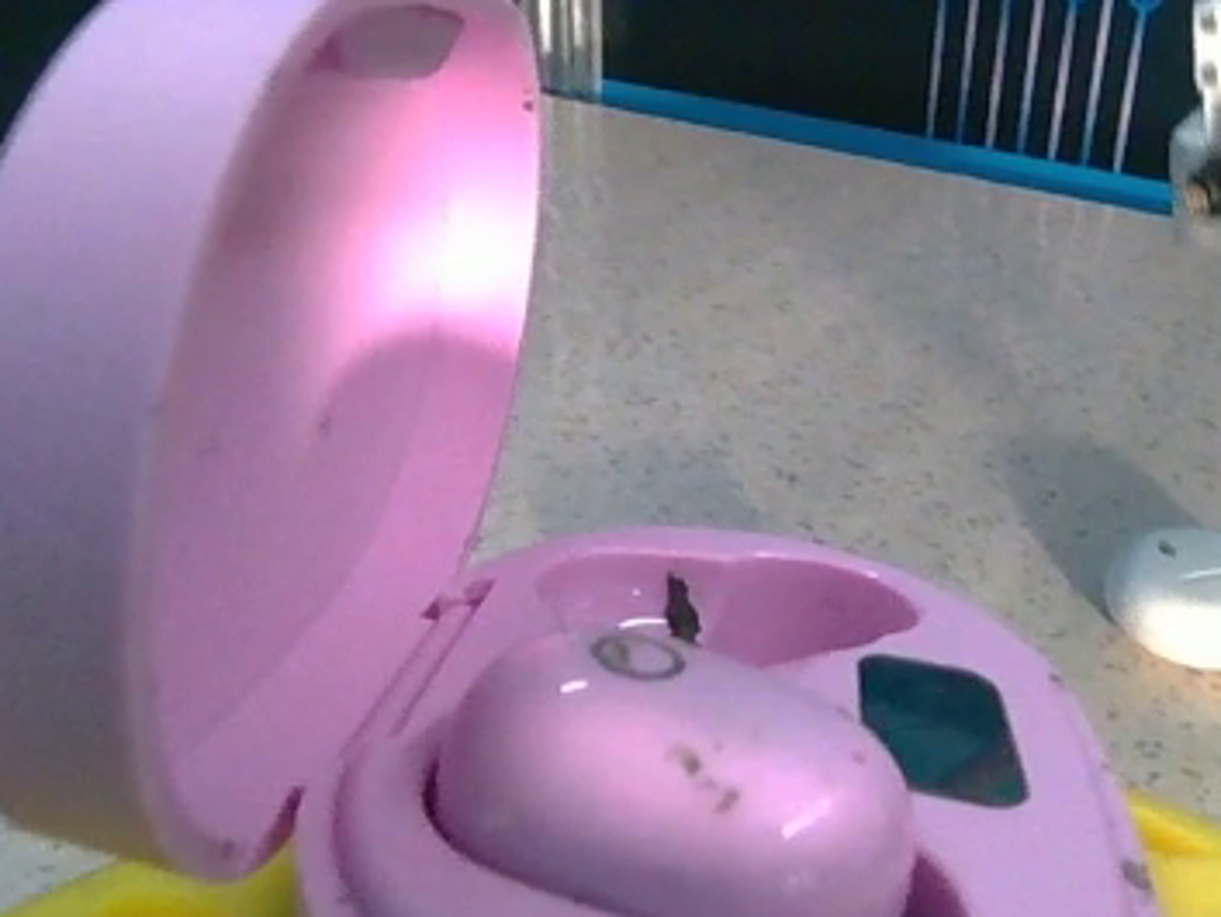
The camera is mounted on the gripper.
In image coordinates, is the pale earbud located at <631, 773> located right or left of the lilac charging case located at <240, 306>?
A. left
B. right
B.
Looking at the picture, is the lilac charging case located at <240, 306> down or up from the pale earbud located at <631, 773>? Just say which.
A. down
B. up
B.
